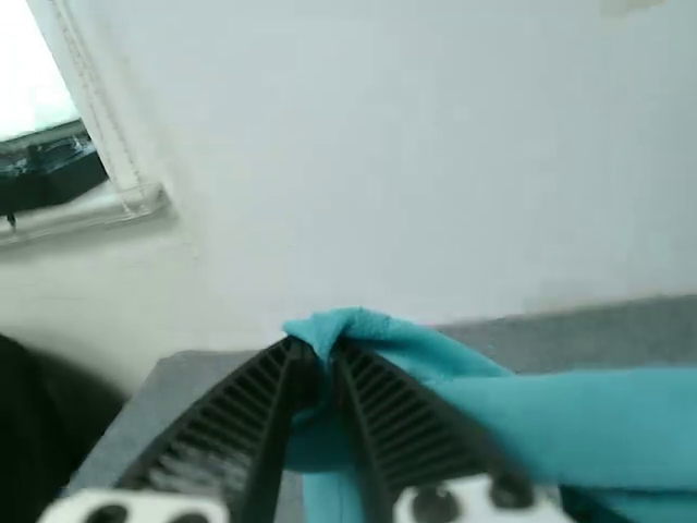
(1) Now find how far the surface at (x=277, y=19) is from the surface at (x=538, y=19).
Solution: 25.9 centimeters
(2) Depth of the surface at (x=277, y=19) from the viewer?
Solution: 50.4 centimeters
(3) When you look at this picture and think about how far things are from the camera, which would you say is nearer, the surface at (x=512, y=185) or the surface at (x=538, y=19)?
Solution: The surface at (x=538, y=19)
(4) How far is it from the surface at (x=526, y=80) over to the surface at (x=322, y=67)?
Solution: 21.0 centimeters
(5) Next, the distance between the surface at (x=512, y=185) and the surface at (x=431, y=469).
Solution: 51.6 centimeters
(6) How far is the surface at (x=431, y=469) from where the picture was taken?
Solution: 8.4 centimeters
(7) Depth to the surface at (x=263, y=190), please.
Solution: 59.3 centimeters
